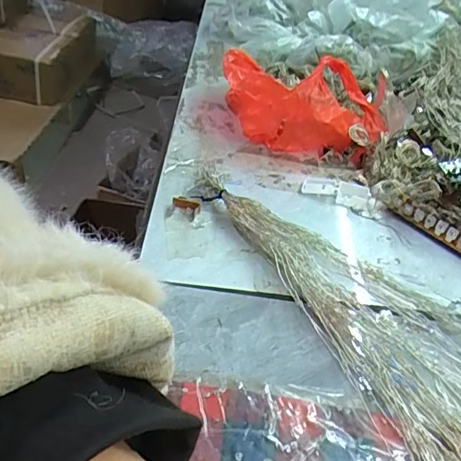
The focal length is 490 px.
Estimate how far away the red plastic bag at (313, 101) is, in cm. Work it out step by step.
Edges: (225, 96), (380, 107)
Physical size: about 14.5 cm
Size in pixels = sqrt((380 - 225)^2 + (107 - 96)^2) = 155 px
Depth = focal length * physical size / size in pixels = 490 * 14.5 / 155 = 45.8 cm
